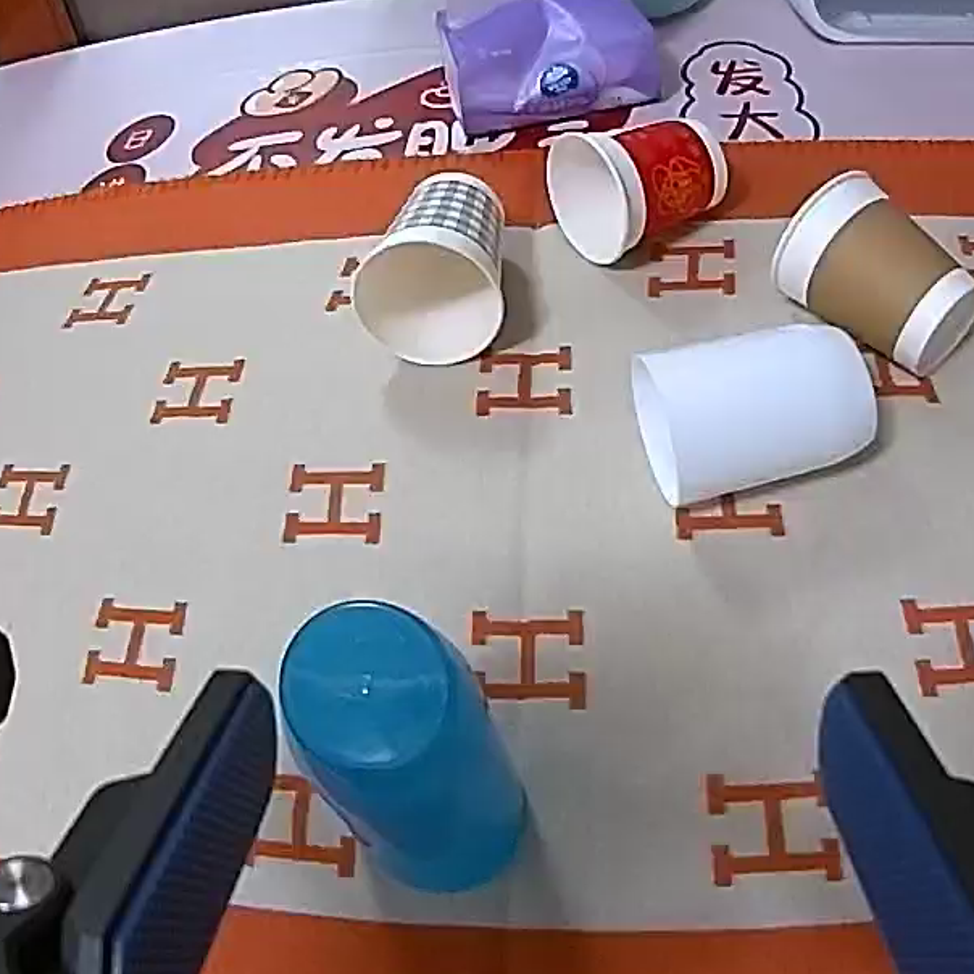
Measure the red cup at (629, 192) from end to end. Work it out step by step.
Real span ≈ 9.7 cm
Opposite edges: (551, 203), (727, 179)
Apparent span = sqrt((727 - 551)^2 + (203 - 179)^2) = 178 px
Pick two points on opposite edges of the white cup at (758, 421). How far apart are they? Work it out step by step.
Real span ≈ 6.1 cm
Opposite edges: (738, 336), (772, 480)
Apparent span = sqrt((772 - 738)^2 + (480 - 336)^2) = 148 px
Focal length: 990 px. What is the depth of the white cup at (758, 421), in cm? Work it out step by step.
Distance from the camera = focal length * real span / apparent span = 990 * 6.1 / 148 = 40.8 cm
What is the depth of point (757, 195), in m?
0.557
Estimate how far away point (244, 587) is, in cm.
41.5
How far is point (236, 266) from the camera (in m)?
0.565
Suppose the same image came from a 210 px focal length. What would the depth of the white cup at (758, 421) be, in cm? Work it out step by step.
Distance from the camera = focal length * real span / apparent span = 210 * 6.1 / 148 = 8.7 cm
